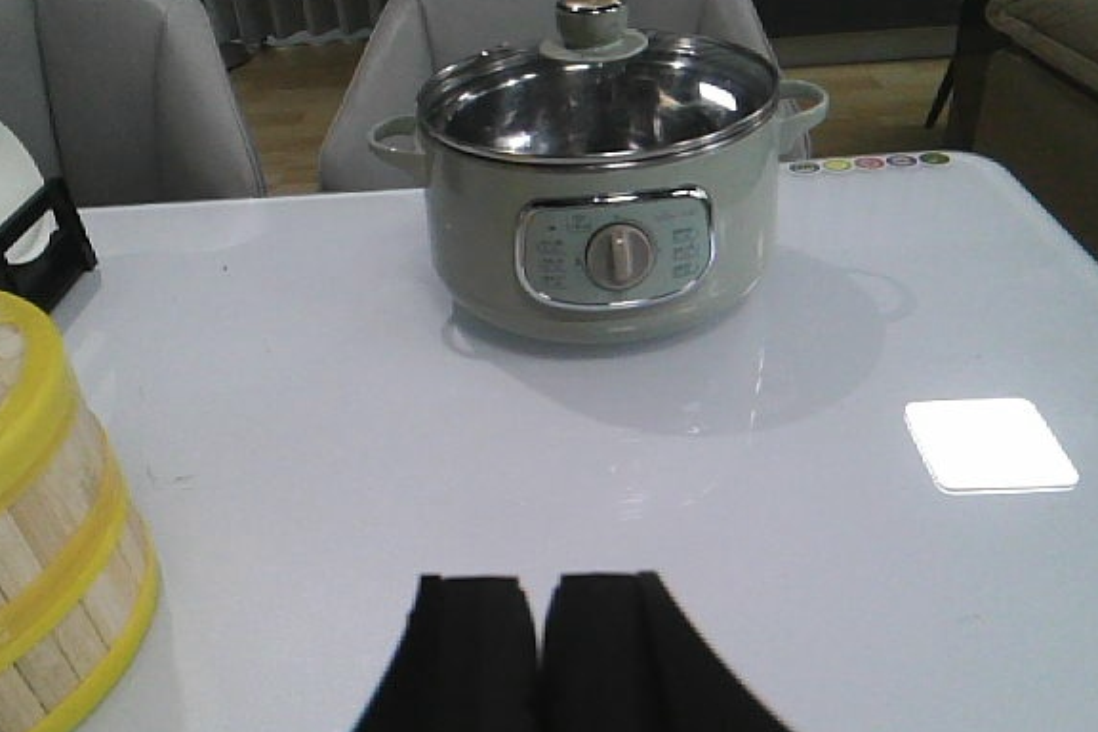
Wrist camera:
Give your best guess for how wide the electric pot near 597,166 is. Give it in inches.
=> approximately 9.9 inches
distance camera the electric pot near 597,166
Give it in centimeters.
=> approximately 53.0 centimeters
